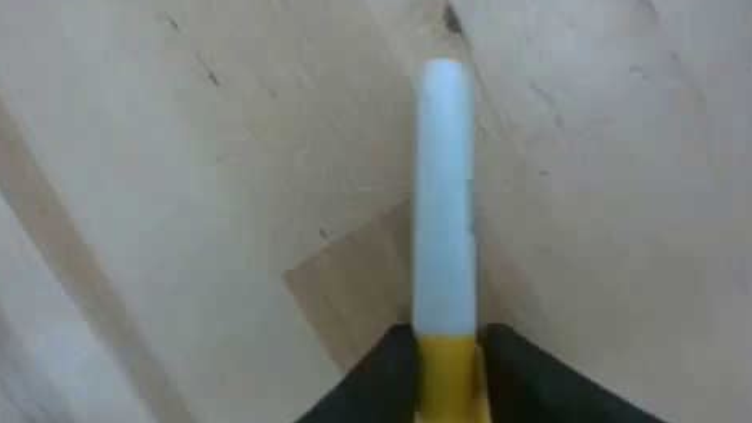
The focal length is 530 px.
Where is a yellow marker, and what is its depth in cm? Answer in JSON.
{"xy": [452, 418], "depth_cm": 8.7}
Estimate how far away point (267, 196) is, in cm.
9.1
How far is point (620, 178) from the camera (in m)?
0.087
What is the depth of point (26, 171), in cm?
9.3
